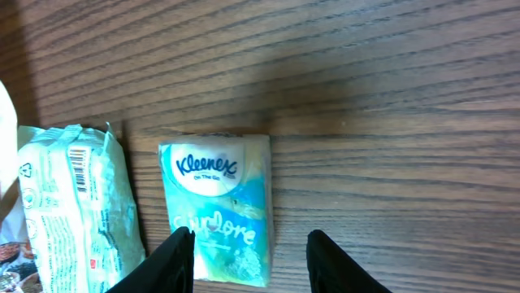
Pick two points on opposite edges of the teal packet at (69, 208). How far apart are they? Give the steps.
True size: about 6.8 cm
Edges: (26, 217), (131, 197)
Size in pixels = sqrt((131 - 26)^2 + (217 - 197)^2) = 107 px
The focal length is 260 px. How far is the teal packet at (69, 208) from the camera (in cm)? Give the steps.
Distance = focal length * true size / size in pixels = 260 * 6.8 / 107 = 16.5 cm
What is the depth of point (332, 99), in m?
0.13
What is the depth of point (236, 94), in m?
0.14
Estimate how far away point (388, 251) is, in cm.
14.2
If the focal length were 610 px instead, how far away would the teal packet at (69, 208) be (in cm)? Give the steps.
Distance = focal length * true size / size in pixels = 610 * 6.8 / 107 = 38.8 cm
